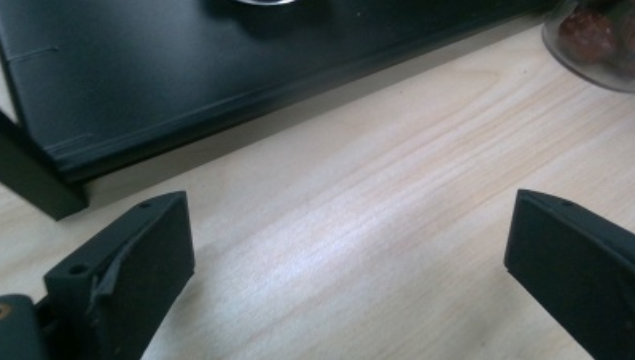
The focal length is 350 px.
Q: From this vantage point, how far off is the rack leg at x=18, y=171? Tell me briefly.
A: The rack leg at x=18, y=171 is at a depth of 8.7 centimeters.
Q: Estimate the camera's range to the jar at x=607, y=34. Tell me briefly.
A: In camera coordinates, the jar at x=607, y=34 has a depth of 15.9 centimeters.
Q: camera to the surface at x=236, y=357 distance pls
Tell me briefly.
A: The surface at x=236, y=357 appears at a camera distance of 9.7 centimeters.
